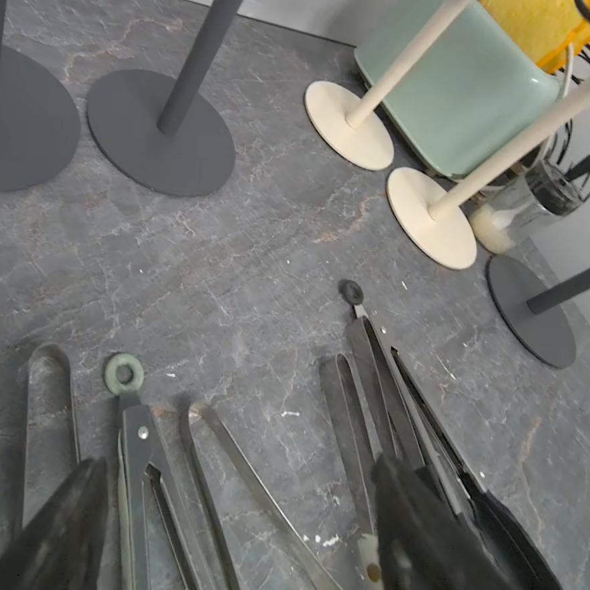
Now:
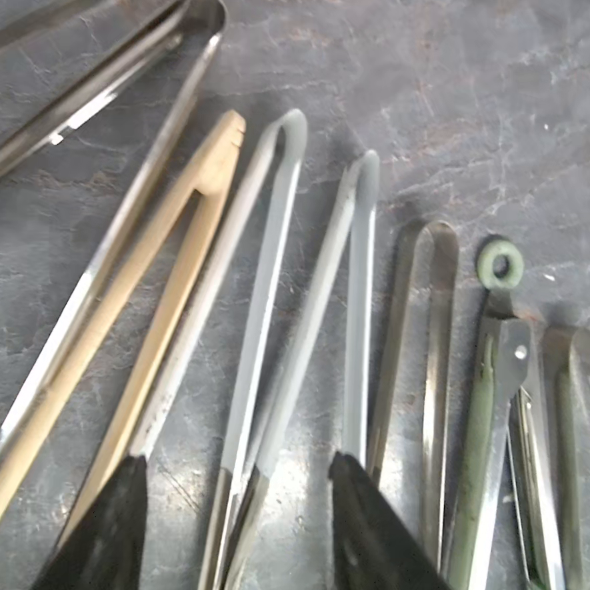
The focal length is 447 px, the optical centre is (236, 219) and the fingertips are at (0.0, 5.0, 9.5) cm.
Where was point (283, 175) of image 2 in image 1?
out of view
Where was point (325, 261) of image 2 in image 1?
out of view
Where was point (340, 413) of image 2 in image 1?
out of view
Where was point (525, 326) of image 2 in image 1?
[144, 410]
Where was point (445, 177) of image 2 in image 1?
[64, 318]
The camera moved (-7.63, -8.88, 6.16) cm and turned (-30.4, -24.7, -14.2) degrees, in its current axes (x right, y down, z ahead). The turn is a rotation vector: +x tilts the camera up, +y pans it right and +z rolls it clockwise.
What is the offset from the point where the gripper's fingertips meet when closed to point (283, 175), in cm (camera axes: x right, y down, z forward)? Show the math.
Same point in image 1: out of view, so can't triangulate
Depth by eye ≈ 19.2 cm
Right of the camera = (x - centre x) × depth / focal length = (283 - 236) × 19.2 / 447 = 2.0 cm
Down from the camera = (y - centre y) × depth / focal length = (175 - 219) × 19.2 / 447 = -1.9 cm
Offset = (right, down, depth) - fingertips = (2.0, -1.9, 19.2) - (0.0, 5.0, 9.5) = (2.0, -6.9, 9.7) cm
Between the fingers? no
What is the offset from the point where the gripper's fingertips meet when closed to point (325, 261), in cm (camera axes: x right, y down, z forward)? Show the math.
Same point in image 1: out of view, so can't triangulate
Depth by eye ≈ 19.1 cm
Right of the camera ≈ 3.8 cm
Down from the camera ≈ 1.6 cm
Offset = (right, down, depth) - fingertips = (3.8, 1.6, 19.1) - (0.0, 5.0, 9.5) = (3.8, -3.4, 9.6) cm
Between the fingers? no
